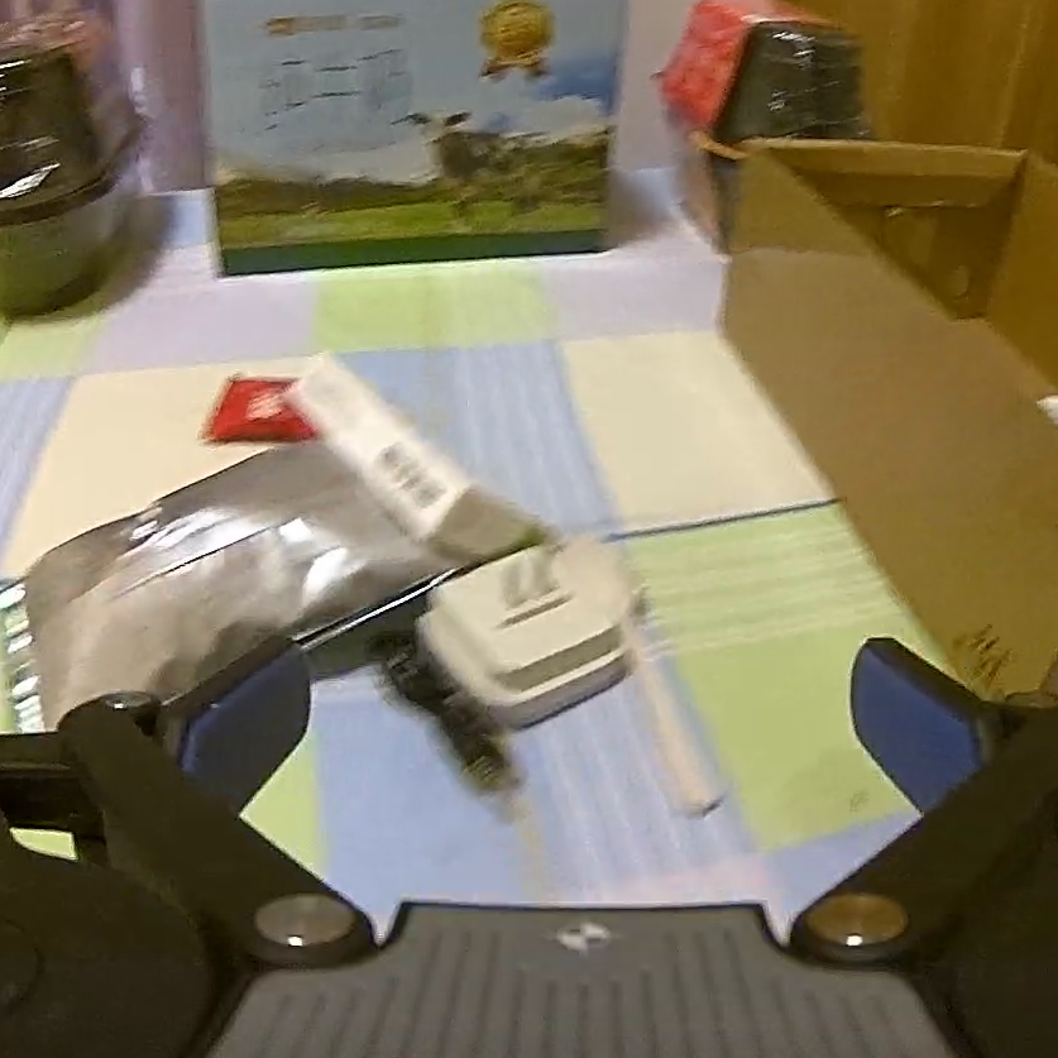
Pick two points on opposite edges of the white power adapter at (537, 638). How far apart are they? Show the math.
Physical size: about 6.4 cm
Edge pixels: (503, 558), (568, 708)
Size in pixels = sqrt((568 - 503)^2 + (708 - 558)^2) = 163 px
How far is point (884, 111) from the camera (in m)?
0.851
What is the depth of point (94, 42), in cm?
52.0
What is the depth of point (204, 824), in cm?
7.1
